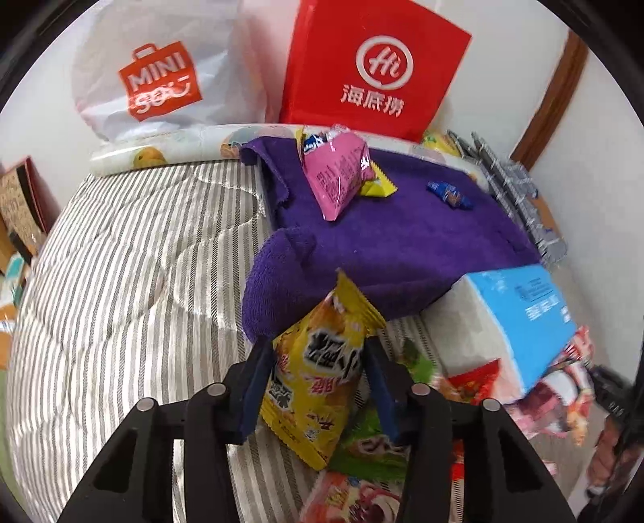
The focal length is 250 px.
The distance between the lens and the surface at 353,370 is 0.10 meters.
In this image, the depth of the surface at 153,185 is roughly 0.21 meters.
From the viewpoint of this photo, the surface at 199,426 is 0.05 meters away.
